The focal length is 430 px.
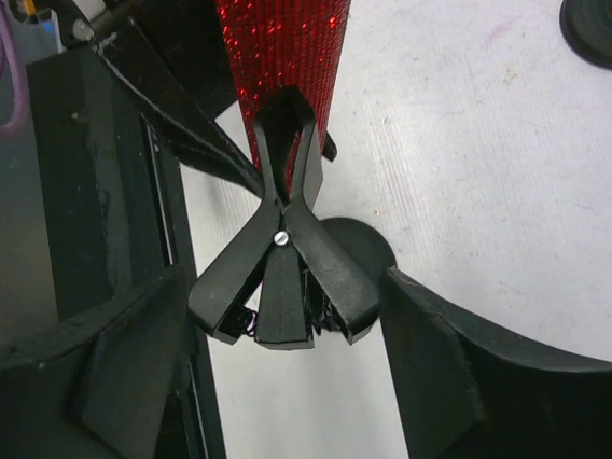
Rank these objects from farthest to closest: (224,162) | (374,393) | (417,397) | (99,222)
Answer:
1. (99,222)
2. (374,393)
3. (224,162)
4. (417,397)

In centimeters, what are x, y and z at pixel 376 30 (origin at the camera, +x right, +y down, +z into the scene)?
(7.4, -20.9, 44.5)

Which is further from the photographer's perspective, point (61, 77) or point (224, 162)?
point (61, 77)

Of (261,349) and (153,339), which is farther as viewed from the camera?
(261,349)

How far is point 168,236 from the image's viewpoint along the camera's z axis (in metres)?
0.454

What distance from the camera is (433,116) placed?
425 millimetres

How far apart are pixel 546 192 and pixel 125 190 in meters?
0.430

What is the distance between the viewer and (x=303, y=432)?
404mm

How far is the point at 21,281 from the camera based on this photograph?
0.467 meters

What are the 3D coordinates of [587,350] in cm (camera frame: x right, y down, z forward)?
(24.7, 10.6, 38.0)

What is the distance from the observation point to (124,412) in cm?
9.4

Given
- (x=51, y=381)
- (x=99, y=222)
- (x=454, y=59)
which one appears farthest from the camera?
(x=99, y=222)

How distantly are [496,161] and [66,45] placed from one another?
0.503 meters

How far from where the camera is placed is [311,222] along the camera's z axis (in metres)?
0.120

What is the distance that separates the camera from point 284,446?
405 mm

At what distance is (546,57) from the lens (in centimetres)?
41.7

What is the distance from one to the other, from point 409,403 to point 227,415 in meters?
0.348

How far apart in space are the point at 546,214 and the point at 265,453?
1.141 ft

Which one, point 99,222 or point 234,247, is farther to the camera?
point 99,222

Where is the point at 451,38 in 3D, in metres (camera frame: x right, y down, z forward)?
(0.148, -0.195, 0.432)

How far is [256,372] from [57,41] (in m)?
0.463

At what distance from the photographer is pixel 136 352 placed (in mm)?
100

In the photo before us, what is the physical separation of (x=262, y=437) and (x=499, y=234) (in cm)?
29.8
